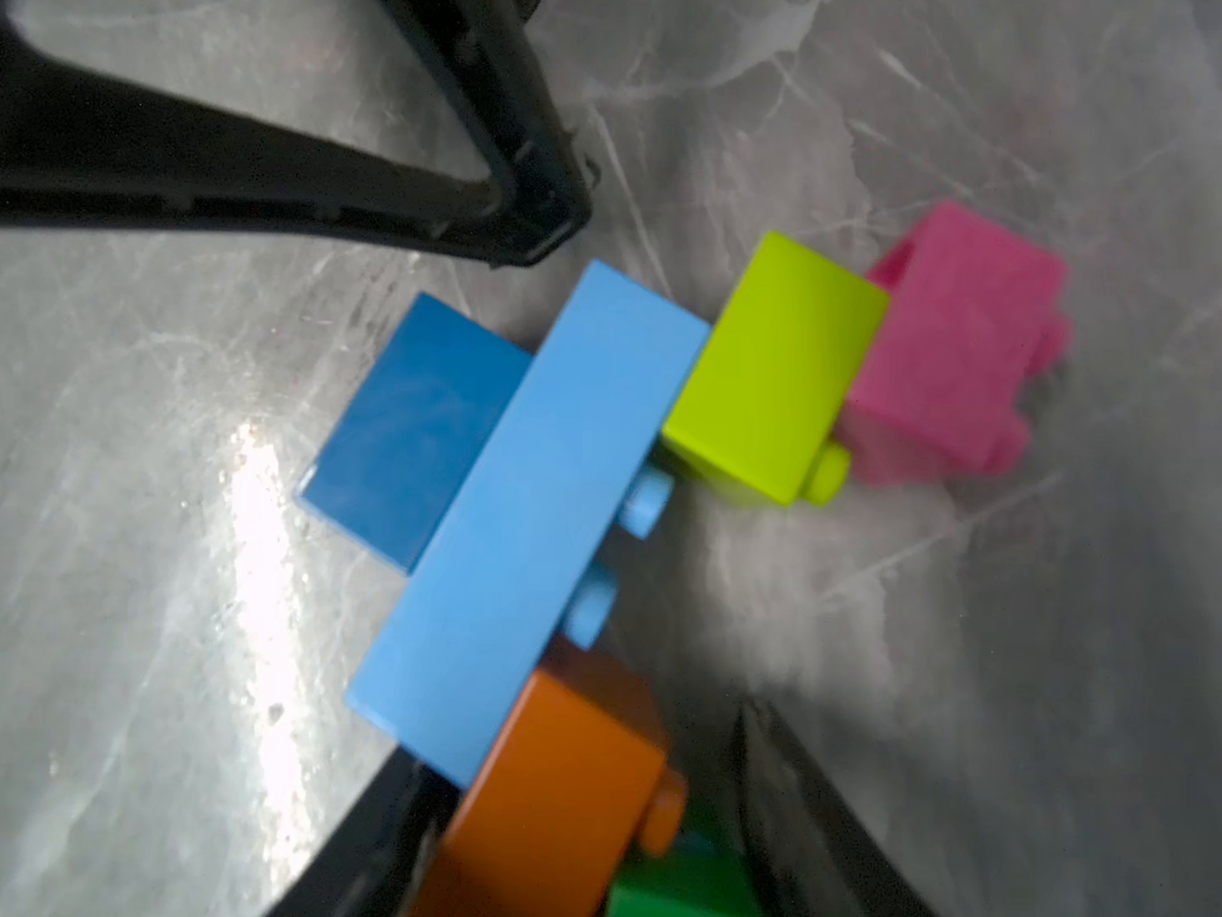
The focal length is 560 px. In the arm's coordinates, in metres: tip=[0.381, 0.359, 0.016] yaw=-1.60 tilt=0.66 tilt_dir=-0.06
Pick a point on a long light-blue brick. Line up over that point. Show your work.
Long light-blue brick: at (527, 522)
Where the gripper would land: (585, 729)
Gap right in the picture ≈ -0.009 m
Gap up in the picture ≈ 0.033 m
Picture right, in the arm's axes = (cos(yaw), sin(yaw)) = (cos(-1.60), sin(-1.60)) = (-0.029, -1.000)
Picture up, in the arm's axes = (-sin(yaw), cos(yaw)) = (1.000, -0.029)
Move = gap right × picture right + gap up × picture up = -0.009 × (-0.029, -1.000) + 0.033 × (1.000, -0.029) = (0.033, 0.008) m
Goal = tip + move = (0.381, 0.359) + (0.033, 0.008) = (0.414, 0.367) m
Distance to move = √(0.033² + 0.008²) = 0.034 m
Lined up before the move (within 0.02 m)? 0.034 ≥ 0.02, so no
